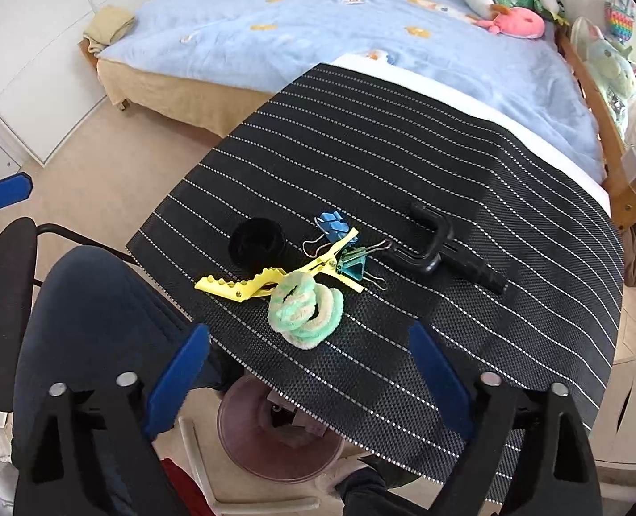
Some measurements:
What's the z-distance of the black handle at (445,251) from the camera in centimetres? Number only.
15.6
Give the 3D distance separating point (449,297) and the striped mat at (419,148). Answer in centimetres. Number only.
12.7
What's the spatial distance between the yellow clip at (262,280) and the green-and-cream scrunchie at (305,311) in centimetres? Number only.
3.8
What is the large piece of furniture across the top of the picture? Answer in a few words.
A bed
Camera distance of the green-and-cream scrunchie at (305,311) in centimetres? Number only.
13.2
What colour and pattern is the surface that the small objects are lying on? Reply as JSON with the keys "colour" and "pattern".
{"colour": "black", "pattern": "white stripes"}
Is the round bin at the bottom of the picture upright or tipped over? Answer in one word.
Upright
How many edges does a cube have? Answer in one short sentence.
A cube has twelve edges.
